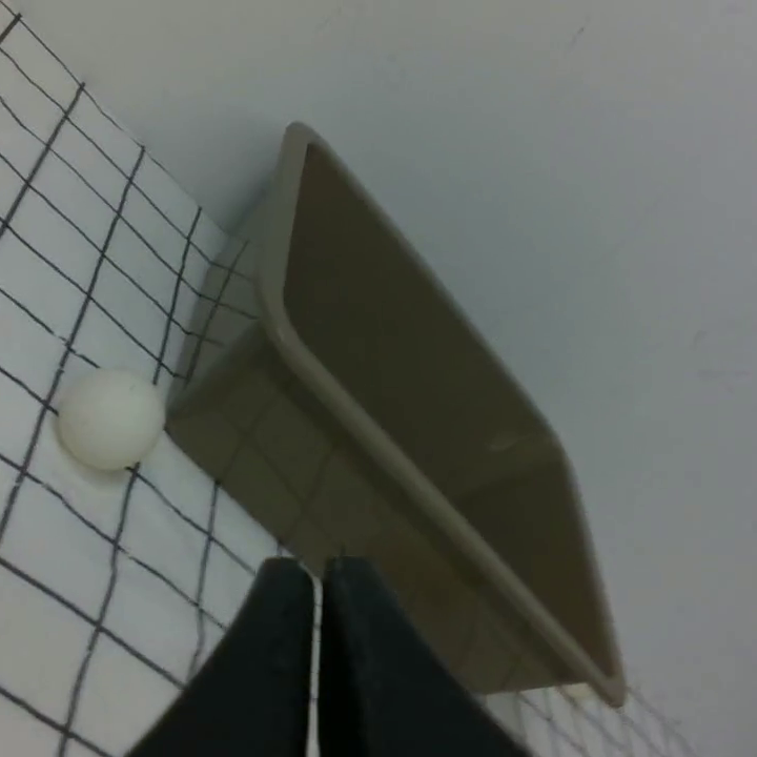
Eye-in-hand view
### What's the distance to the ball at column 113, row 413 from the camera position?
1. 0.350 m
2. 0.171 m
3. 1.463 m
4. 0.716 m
1

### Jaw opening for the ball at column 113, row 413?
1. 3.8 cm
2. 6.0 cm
1

